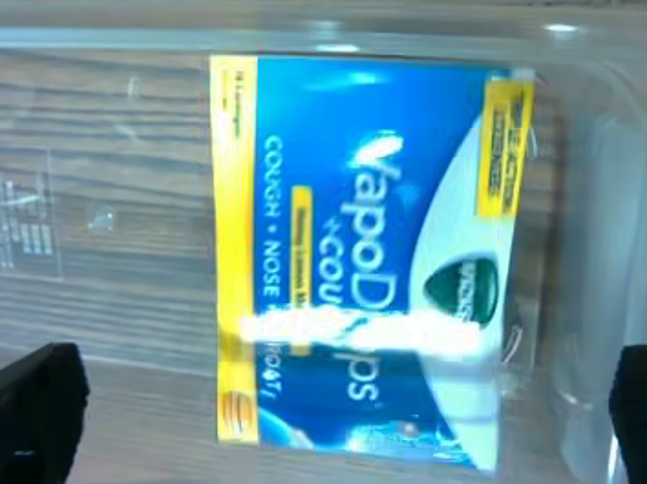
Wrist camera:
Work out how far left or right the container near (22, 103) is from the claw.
left 4 in
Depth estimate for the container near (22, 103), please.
about 8 in
